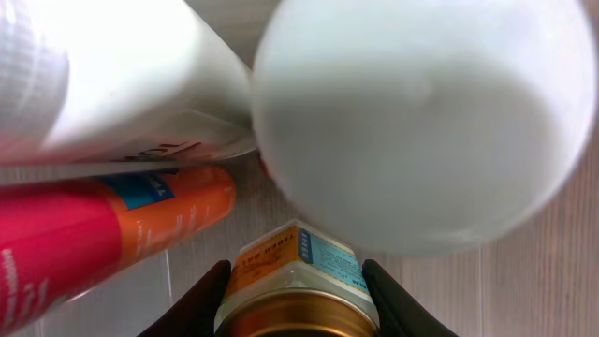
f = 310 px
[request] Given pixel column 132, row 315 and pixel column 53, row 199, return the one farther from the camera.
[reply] pixel column 132, row 315
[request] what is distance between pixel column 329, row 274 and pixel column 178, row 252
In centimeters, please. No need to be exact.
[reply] 11cm
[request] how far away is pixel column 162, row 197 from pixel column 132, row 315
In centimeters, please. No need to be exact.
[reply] 11cm
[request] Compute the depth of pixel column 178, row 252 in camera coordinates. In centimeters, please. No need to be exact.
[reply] 16cm
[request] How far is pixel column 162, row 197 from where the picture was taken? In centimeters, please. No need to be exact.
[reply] 9cm
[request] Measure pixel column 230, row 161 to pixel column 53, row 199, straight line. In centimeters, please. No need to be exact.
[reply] 9cm
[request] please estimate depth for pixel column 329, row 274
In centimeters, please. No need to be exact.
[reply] 7cm
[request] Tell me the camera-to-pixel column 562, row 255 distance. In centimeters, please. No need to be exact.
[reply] 14cm
